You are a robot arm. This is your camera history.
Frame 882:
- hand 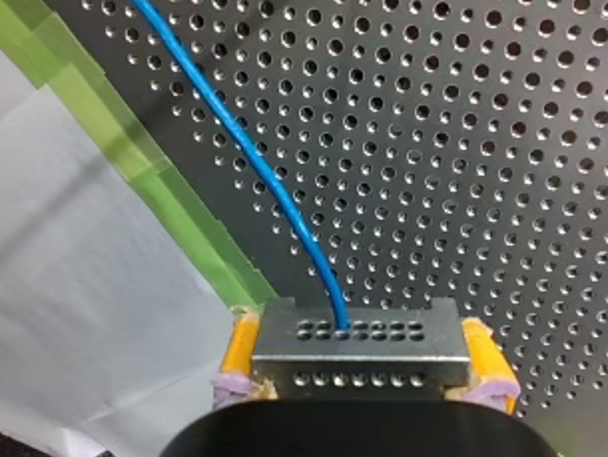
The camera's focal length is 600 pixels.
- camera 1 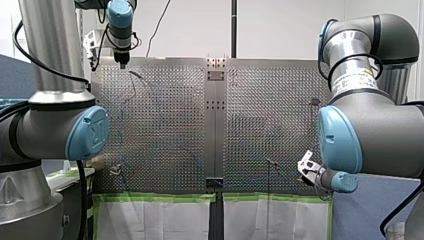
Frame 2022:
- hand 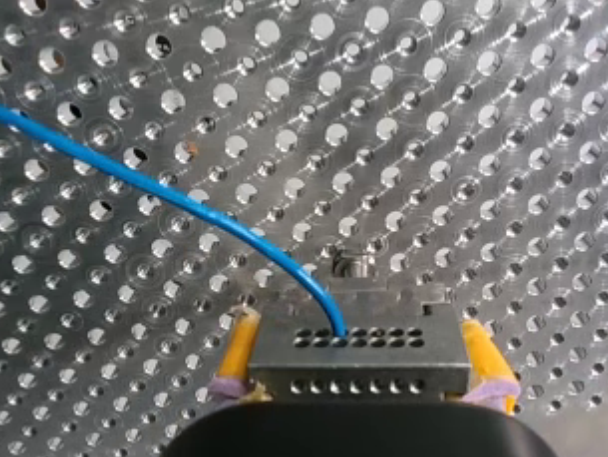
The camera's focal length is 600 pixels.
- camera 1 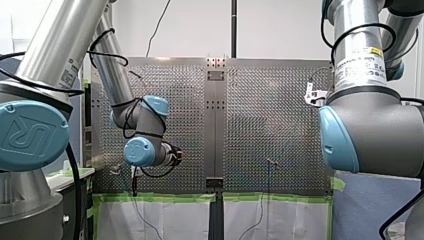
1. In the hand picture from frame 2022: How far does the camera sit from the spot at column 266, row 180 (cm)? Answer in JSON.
{"value_cm": 25.0}
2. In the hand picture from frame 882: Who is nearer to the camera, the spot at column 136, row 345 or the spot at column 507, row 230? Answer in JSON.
{"value": "spot at column 507, row 230"}
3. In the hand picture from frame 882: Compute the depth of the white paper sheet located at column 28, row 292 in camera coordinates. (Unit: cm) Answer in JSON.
{"value_cm": 53.3}
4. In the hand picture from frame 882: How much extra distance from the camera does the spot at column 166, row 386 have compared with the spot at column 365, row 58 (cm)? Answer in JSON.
{"value_cm": 19.6}
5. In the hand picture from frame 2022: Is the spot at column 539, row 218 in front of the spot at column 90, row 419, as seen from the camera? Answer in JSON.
{"value": true}
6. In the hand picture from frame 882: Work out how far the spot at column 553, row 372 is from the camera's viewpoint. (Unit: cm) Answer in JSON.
{"value_cm": 41.1}
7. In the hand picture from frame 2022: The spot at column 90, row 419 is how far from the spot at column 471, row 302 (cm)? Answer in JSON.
{"value_cm": 19.3}
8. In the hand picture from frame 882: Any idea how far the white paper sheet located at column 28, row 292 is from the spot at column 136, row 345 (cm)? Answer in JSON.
{"value_cm": 10.1}
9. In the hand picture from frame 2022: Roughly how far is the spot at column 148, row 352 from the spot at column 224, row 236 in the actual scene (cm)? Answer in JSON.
{"value_cm": 7.1}
